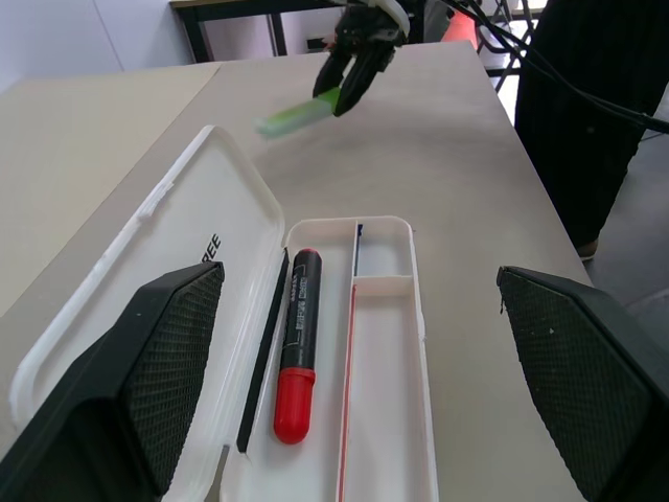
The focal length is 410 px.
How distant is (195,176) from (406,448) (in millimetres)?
146

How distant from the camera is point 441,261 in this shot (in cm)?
24.8

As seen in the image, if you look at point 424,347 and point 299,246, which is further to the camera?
point 299,246

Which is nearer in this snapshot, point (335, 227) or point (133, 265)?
point (133, 265)

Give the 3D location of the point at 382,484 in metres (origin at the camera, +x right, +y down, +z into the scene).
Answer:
(0.018, 0.088, 0.155)

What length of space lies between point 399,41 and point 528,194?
0.564ft

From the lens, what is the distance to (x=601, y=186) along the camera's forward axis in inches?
33.37

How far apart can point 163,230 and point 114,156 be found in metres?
0.36

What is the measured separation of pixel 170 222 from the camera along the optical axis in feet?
0.53

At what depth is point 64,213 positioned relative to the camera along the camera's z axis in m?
0.37

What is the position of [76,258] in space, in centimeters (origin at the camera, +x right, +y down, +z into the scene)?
(-20.0, 0.4, 31.7)

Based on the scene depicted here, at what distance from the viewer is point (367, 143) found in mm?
393

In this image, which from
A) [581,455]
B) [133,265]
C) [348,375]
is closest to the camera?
[581,455]

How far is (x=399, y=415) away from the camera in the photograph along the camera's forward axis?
17.4cm

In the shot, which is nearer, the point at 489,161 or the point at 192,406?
the point at 192,406

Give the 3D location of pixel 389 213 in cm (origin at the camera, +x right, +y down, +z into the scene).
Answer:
(4.0, -2.9, 29.9)

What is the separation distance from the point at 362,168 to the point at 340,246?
0.390 feet

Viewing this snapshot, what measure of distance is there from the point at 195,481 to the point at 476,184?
0.27 m

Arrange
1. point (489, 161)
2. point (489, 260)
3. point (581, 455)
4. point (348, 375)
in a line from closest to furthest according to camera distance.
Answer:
point (581, 455) → point (348, 375) → point (489, 260) → point (489, 161)

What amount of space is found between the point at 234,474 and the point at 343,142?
30.9 centimetres

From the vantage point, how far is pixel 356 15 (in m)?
0.34

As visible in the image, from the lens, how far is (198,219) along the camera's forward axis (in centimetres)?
17.9

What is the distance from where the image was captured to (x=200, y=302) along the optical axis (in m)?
0.09
